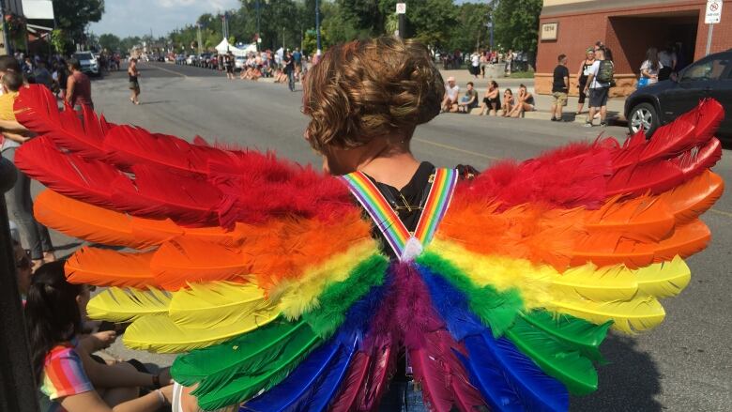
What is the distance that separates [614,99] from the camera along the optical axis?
787 inches

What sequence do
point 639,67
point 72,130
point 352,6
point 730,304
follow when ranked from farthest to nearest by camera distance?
1. point 352,6
2. point 639,67
3. point 730,304
4. point 72,130

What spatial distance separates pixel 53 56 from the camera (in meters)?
42.5

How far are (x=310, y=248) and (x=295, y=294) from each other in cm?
12

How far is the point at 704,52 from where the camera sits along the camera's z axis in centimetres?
1691

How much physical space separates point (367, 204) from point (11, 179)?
780 mm

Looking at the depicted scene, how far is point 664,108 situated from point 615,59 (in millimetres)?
9441

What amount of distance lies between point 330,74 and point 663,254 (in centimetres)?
103

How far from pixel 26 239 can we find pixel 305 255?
14.8 feet

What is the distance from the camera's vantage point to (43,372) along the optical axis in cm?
238

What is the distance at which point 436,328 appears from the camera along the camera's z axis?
1480 mm

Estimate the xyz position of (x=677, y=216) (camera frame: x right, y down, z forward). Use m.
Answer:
(0.88, 0.03, 1.64)

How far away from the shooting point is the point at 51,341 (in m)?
2.42

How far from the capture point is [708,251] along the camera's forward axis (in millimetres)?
5219

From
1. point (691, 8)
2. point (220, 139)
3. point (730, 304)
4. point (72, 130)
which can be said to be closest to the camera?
point (72, 130)

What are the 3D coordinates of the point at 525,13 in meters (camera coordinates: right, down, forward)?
(11.57, -13.99, 42.28)

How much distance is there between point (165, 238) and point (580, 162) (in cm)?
113

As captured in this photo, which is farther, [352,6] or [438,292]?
[352,6]

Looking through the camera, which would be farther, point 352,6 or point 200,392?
point 352,6

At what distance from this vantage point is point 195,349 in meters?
1.44

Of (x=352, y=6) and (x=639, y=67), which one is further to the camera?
(x=352, y=6)

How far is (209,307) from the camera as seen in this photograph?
4.58ft

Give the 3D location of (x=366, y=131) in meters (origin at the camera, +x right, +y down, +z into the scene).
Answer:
(0.00, -0.19, 1.51)
